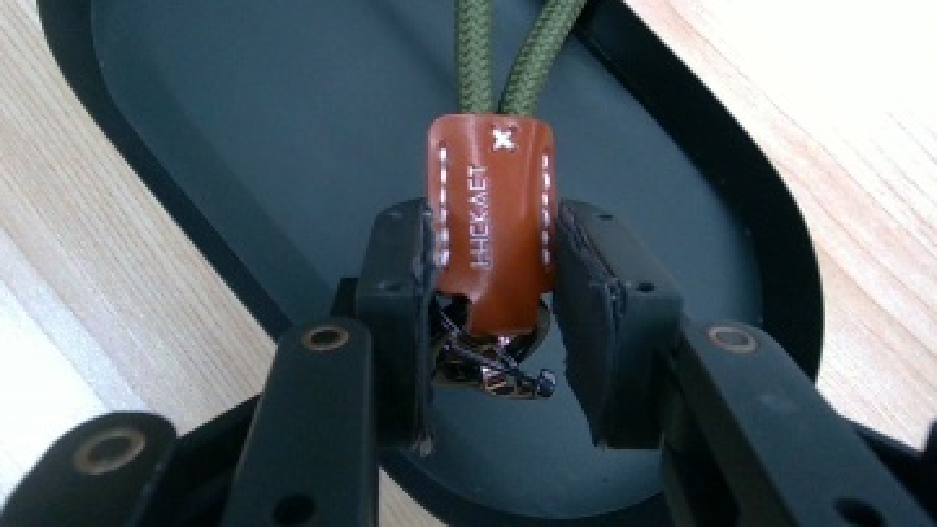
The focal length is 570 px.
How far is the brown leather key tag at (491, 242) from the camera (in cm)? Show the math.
True size ≈ 3.8 cm
Endpoints: (491, 115), (491, 333)
Size in the image = 333 - 115 = 218 px
Distance = focal length × true size / size in the image = 570 × 3.8 / 218 = 9.9 cm
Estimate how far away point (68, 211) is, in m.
0.200
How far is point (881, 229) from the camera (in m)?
0.206
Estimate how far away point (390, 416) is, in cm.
7.9
